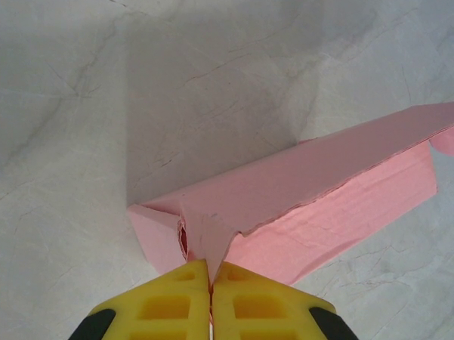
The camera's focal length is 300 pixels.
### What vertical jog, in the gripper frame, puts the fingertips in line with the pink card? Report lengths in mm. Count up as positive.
+22

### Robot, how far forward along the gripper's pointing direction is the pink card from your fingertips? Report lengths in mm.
25

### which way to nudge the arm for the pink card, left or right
right

